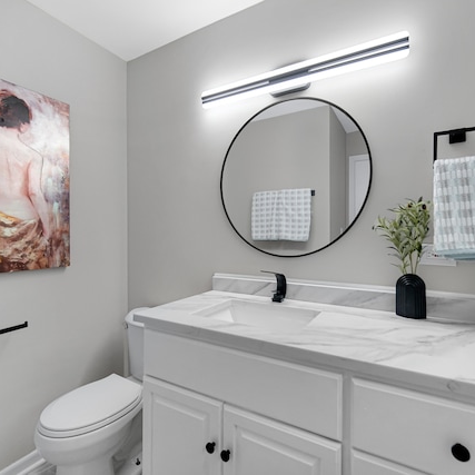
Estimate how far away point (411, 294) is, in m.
1.085
